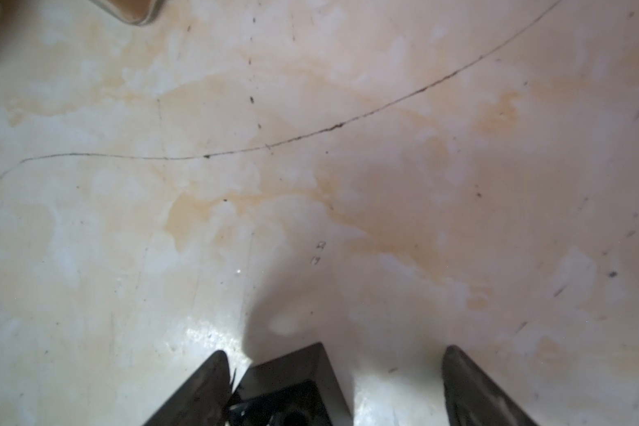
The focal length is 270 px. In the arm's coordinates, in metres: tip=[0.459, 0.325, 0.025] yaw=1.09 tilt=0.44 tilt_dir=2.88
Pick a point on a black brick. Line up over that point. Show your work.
Black brick: at (291, 409)
Where the gripper would land: (336, 363)
Offset right in the picture ≈ -0.012 m
Offset up in the picture ≈ -0.004 m
Picture right, in the arm's axes = (cos(yaw), sin(yaw)) = (cos(1.09), sin(1.09)) = (0.462, 0.887)
Picture up, in the arm's axes = (-sin(yaw), cos(yaw)) = (-0.887, 0.462)
Move = offset right * picture right + offset up * picture up = -0.012 * (0.462, 0.887) + (-0.004) * (-0.887, 0.462) = (-0.002, -0.012) m
Target = tip + move = (0.459, 0.325) + (-0.002, -0.012) = (0.457, 0.313) m
Length of the move = sqrt((-0.002)^2 + (-0.012)^2) = 0.012 m
Lined up to begin with (within 0.02 m)? 0.012 < 0.02, so yes
